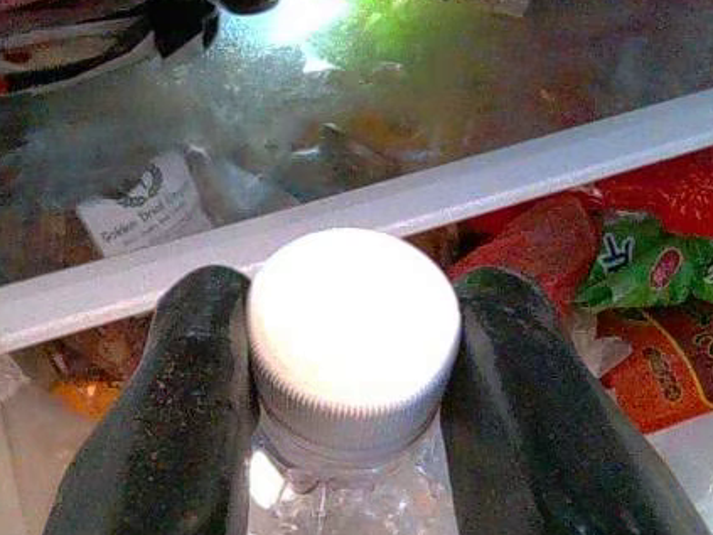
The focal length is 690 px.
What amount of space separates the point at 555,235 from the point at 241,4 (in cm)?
28.4

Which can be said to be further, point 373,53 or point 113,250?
point 373,53

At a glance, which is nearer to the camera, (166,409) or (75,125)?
(166,409)

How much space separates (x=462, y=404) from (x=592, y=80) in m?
0.441

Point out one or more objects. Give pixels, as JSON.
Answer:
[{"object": "small clear water bottle", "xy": [351, 335]}]

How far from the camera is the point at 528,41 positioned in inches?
19.69

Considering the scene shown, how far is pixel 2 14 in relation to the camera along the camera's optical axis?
0.423 m

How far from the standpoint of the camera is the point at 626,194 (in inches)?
17.45

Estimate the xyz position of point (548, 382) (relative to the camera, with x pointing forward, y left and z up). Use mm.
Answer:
(73, -20, -12)

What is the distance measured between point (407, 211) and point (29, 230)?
21.4cm

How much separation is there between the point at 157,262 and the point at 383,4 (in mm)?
327

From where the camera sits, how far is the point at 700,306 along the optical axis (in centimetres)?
50.3

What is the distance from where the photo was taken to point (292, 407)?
3.33 inches

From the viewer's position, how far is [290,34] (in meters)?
0.530

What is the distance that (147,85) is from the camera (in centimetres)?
47.5

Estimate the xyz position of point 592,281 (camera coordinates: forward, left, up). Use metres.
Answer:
(0.455, -0.151, -0.009)

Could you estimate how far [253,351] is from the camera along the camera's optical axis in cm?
8.7

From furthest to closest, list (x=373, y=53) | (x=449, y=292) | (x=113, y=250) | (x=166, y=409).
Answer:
(x=373, y=53), (x=113, y=250), (x=449, y=292), (x=166, y=409)
